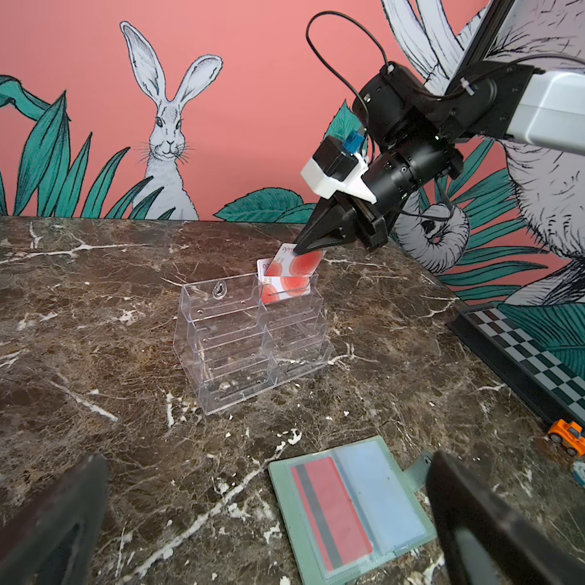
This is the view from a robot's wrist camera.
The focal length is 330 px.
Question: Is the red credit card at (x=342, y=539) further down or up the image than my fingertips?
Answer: down

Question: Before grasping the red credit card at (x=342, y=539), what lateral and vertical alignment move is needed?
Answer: right 3.0 in, then down 9.9 in

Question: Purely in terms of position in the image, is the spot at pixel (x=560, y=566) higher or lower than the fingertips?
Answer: lower

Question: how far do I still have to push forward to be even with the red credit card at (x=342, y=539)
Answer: about 4.4 in

